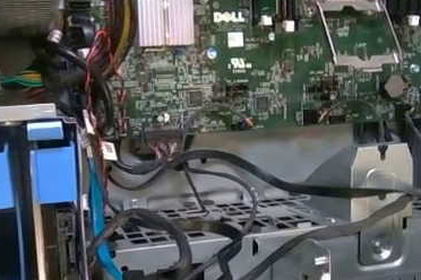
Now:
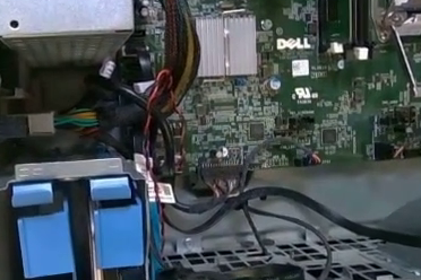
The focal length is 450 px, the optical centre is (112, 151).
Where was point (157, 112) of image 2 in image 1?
[98, 74]
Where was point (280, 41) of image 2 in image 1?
[216, 14]
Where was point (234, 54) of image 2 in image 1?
[173, 26]
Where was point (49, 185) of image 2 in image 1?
out of view
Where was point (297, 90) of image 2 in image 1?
[232, 60]
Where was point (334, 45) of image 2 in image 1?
[264, 18]
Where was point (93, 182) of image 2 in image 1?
[29, 125]
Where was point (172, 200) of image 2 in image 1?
[114, 157]
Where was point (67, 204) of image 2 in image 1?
[7, 147]
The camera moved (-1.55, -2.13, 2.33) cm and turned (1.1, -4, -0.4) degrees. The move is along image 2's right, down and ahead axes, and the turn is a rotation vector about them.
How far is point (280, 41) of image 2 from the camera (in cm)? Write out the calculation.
In image 1: (216, 14)
Lens distortion: small
Corrected for the turn = (216, 14) rotated by (-1.1, 4, 0.4) degrees = (250, 22)
Shift in x = 250 - 280 = -30 px
Pixels from centre = 250 - 112 = 138 px
Depth = (focal length * move right - pixels from centre * move ahead) / shift = (450 * (-1.55) - 138 * 2.33) / (-30) = (-697.5 - 321.54) / (-30) = -1019.04 / (-30) = 34.0 cm
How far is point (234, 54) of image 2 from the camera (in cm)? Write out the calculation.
In image 1: (173, 26)
Lens distortion: small
Corrected for the turn = (173, 26) rotated by (-1.1, 4, 0.4) degrees = (206, 34)
Shift in x = 206 - 234 = -28 px
Pixels from centre = 206 - 112 = 94 px
Depth = (focal length * move right - pixels from centre * move ahead) / shift = (450 * (-1.55) - 94 * 2.33) / (-28) = (-697.5 - 219.02) / (-28) = -916.52 / (-28) = 32.7 cm
